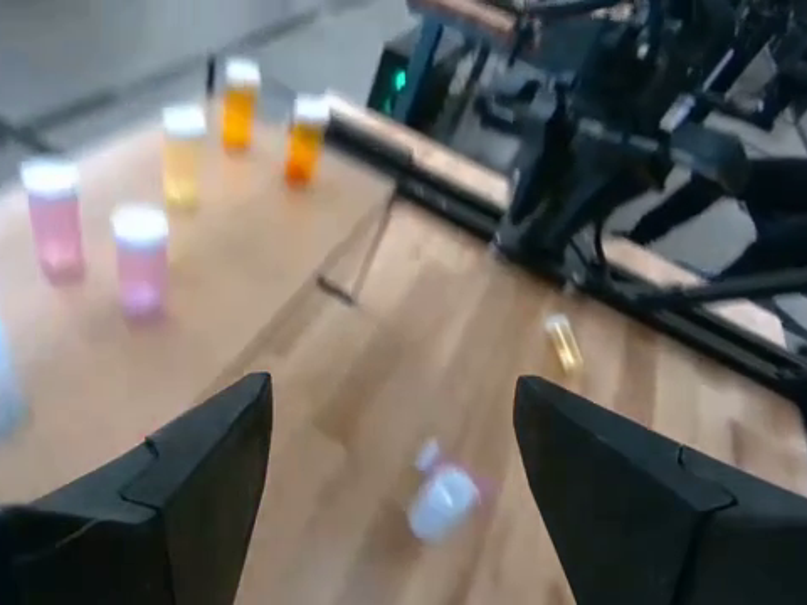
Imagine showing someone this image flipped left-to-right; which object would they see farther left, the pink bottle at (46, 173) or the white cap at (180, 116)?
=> the white cap
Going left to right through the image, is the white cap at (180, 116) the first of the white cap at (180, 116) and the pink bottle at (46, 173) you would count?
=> no
